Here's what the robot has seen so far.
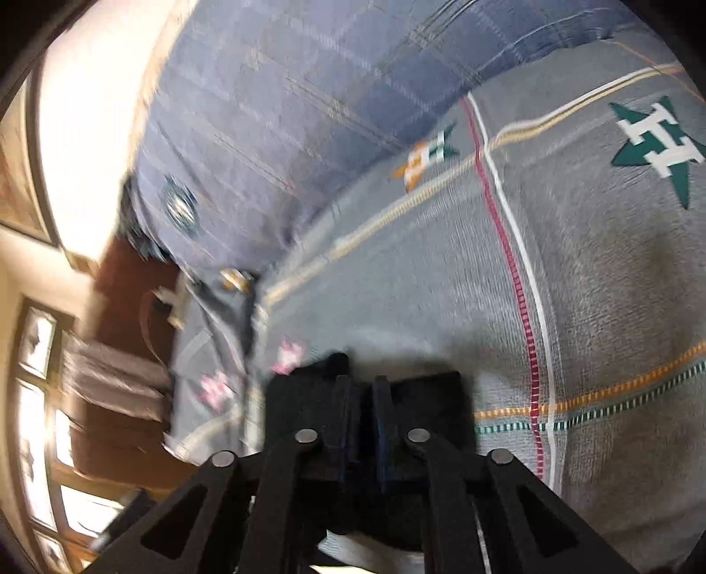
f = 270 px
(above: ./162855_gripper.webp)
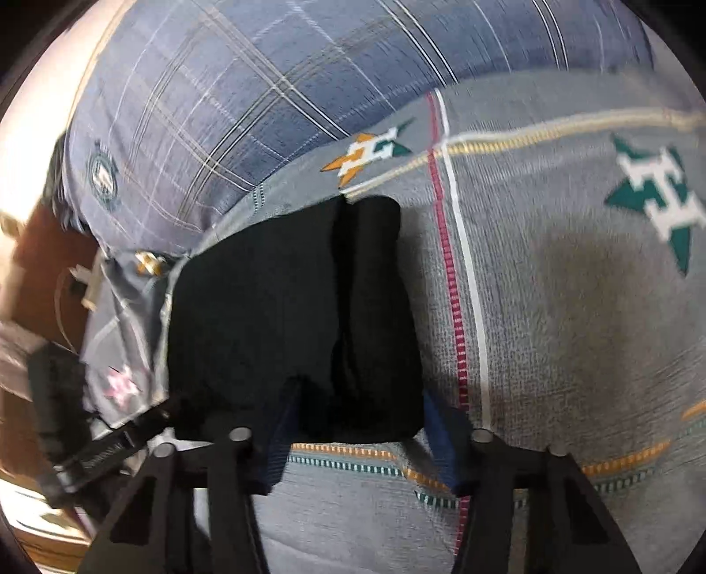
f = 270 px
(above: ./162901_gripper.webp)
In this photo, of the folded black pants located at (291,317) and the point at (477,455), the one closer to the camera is the point at (477,455).
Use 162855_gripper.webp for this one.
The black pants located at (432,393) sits 14.4 cm from the camera.
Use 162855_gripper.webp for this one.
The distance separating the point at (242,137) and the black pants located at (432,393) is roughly 44.3 cm.
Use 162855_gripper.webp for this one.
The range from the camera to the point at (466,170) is 20.1 cm.
